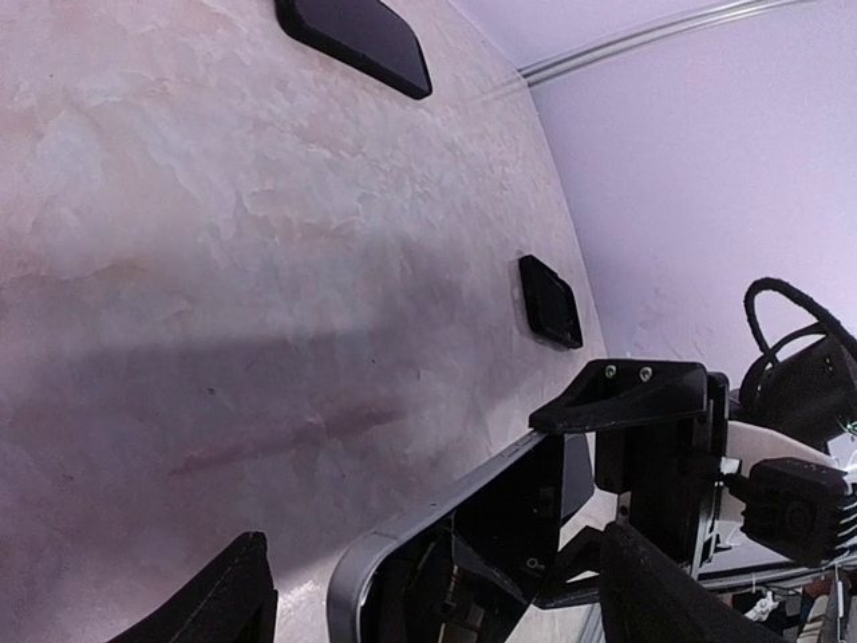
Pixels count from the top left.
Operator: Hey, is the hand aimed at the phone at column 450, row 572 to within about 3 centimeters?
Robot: Yes.
